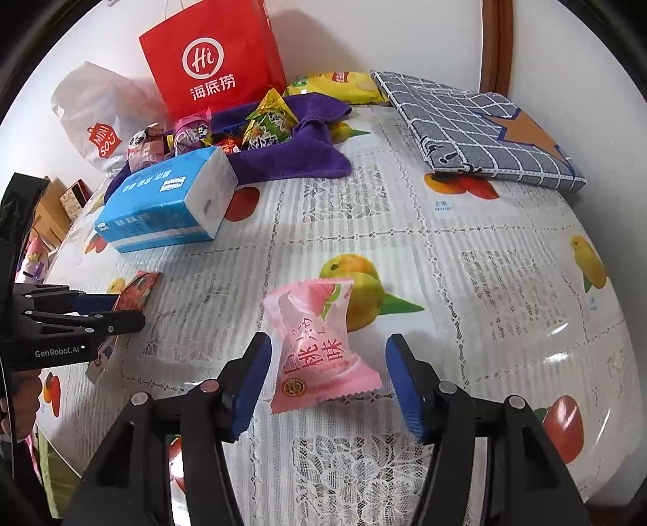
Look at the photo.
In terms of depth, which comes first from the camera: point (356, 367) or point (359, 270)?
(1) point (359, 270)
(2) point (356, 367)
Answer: 2
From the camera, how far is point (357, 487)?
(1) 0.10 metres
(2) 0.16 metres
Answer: 1
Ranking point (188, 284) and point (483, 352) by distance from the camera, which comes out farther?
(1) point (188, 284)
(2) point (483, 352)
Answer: 1
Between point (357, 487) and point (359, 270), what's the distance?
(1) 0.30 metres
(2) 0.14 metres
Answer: 2
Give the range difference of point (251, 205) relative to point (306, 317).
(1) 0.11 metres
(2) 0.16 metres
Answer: 1
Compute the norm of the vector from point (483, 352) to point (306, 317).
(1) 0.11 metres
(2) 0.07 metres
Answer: 1
